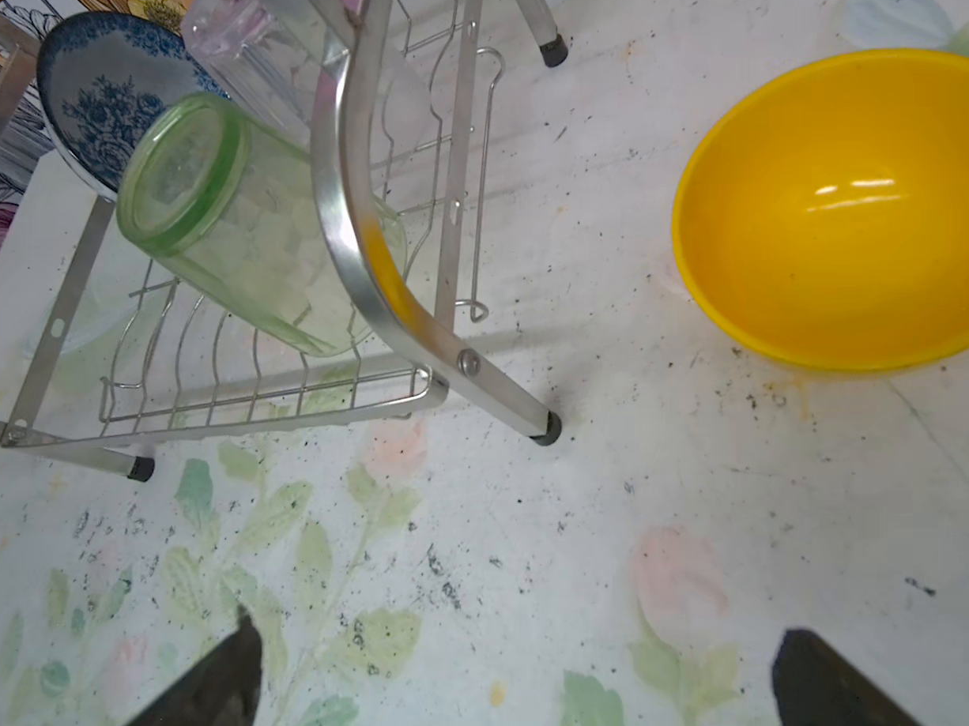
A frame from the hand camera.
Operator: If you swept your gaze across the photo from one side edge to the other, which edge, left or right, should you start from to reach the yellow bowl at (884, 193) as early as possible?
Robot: Right
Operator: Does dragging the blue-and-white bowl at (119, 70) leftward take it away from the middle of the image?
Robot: Yes
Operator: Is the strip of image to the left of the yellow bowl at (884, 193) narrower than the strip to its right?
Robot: No
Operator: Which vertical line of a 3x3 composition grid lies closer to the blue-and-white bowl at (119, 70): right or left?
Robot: Left
